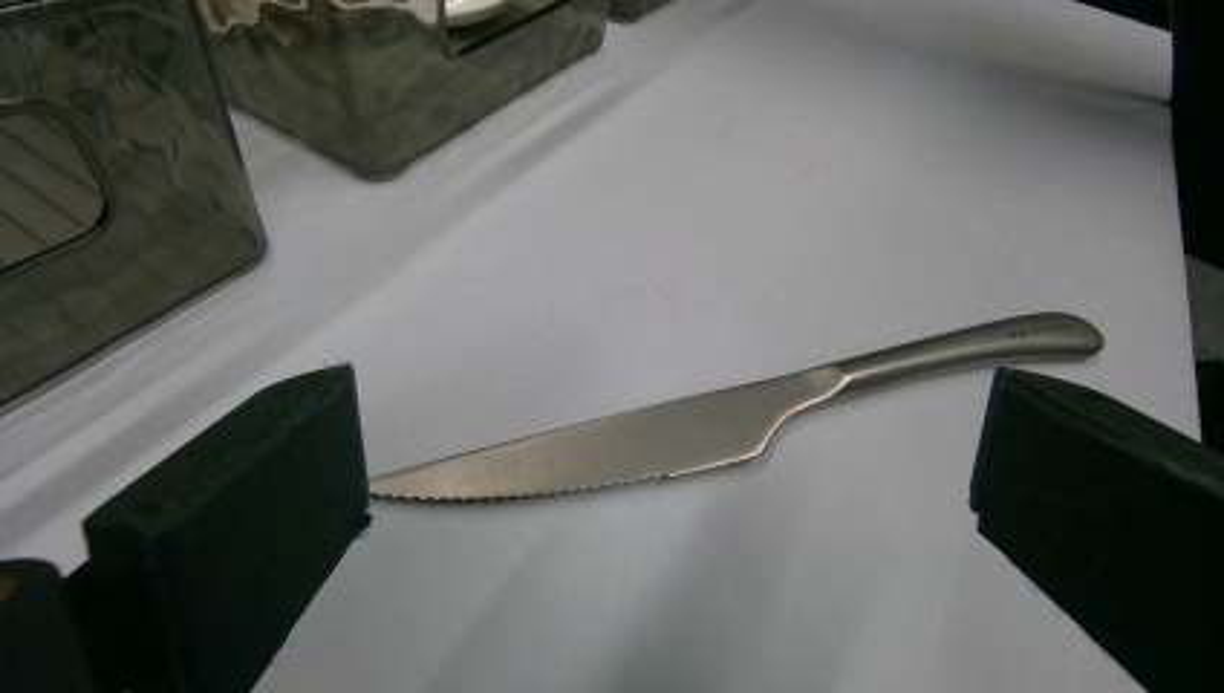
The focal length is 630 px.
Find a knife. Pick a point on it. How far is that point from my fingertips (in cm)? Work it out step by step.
Where the fingertips would meet: at (665, 388), depth ≈ 11.4 cm
Knife: at (723, 434), depth ≈ 16.9 cm
Ahead = object depth − fingertip depth = 16.9 − 11.4 = 5.5 cm
Right of the fingertips ≈ 2.0 cm
Down from the fingertips ≈ 1.6 cm
Total distance = √(ahead² + right² + down²) = √(5.5² + 2.0² + 1.6²) = 6.1 cm
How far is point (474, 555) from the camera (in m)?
0.139
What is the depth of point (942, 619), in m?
0.146
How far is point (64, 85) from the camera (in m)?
0.120
